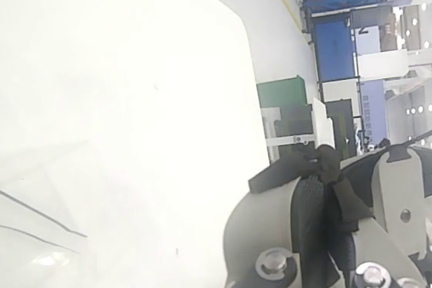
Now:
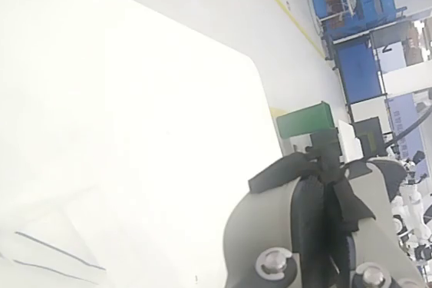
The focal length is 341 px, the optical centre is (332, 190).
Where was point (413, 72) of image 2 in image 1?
[387, 59]
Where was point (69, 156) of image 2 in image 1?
[53, 103]
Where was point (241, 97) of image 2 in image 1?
[229, 60]
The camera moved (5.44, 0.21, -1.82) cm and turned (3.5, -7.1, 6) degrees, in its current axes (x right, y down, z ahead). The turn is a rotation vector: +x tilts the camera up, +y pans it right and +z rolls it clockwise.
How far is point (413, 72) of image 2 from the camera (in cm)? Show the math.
In image 1: (387, 59)
Lens distortion: small
With the camera's turn undone = (387, 59) rotated by (-3.5, 7.1, -6) degrees = (417, 72)
Disparity in x = 417 - 413 = 4 px, too small to triangulate
Depth by eye ≈ 584.1 cm
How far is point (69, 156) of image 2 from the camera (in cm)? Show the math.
In image 1: (53, 103)
Lens distortion: small
With the camera's turn undone = (53, 103) rotated by (-3.5, 7.1, -6) degrees = (114, 156)
Disparity in x = 114 - 69 = 45 px
Pixels from centre = 114 - 332 = -218 px
Depth = (focal length × move right - pixels from centre × move ahead) / disparity = (341 × 5.44 - (-218) × (-1.82)) / 45 = (1855.04 - 396.76) / 45 = 1458.28 / 45 = 32.4 cm
